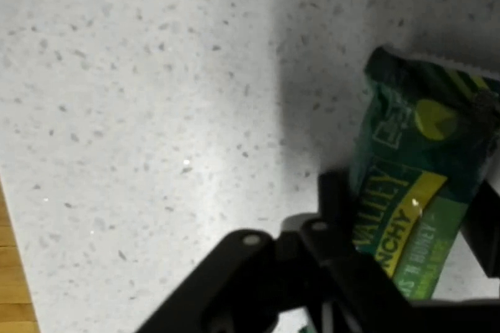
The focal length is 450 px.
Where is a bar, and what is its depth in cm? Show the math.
Pixel: (412, 181)
Opposite edges: (357, 138), (474, 197)
Size in pixels = sqrt((474 - 357)**2 + (197 - 138)**2) = 131 px
Physical size ~ 4.1 cm
Distance from the camera = focal length * physical size / size in pixels = 450 * 4.1 / 131 = 14.1 cm
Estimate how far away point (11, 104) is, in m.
0.158
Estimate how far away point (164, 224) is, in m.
0.174
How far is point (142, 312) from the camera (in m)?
0.188
